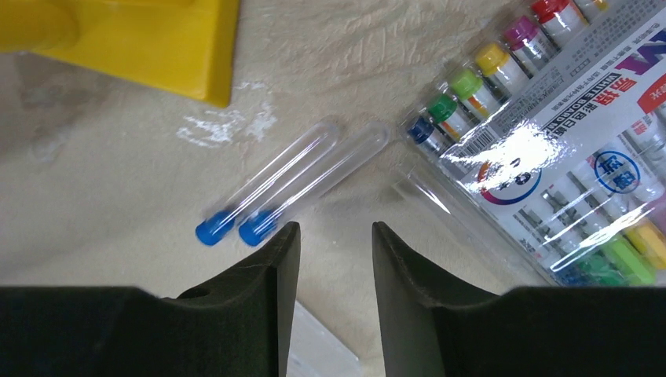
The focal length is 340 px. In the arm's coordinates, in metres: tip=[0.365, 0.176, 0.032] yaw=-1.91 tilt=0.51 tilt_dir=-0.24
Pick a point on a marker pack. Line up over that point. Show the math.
Marker pack: pixel (535, 131)
Where the gripper would land: (338, 211)
Gap right in the picture ~ 0.078 m
Gap up in the picture ~ 0.043 m
Picture right, in the arm's axes = (cos(yaw), sin(yaw)) = (cos(-1.91), sin(-1.91)) = (-0.333, -0.943)
Picture up, in the arm's axes = (-sin(yaw), cos(yaw)) = (0.943, -0.333)
Move = gap right * picture right + gap up * picture up = 0.078 * (-0.333, -0.943) + 0.043 * (0.943, -0.333) = (0.015, -0.088) m
Goal = tip + move = (0.365, 0.176) + (0.015, -0.088) = (0.380, 0.088) m
Length of the move = sqrt(0.015**2 + (-0.088)**2) = 0.089 m
Lined up to begin with (within 0.02 m)? 0.089 >= 0.02, so no
